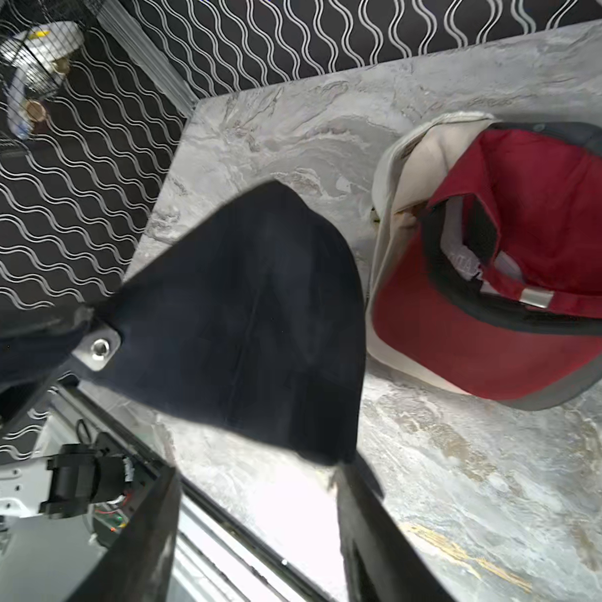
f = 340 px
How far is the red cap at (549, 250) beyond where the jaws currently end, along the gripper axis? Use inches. approx. 9.4 inches
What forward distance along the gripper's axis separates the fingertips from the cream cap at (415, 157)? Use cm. approx. 30.9 centimeters
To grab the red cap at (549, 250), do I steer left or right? right
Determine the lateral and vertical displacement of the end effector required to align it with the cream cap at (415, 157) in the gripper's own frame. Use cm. 15.7 centimeters right / 5.1 centimeters up
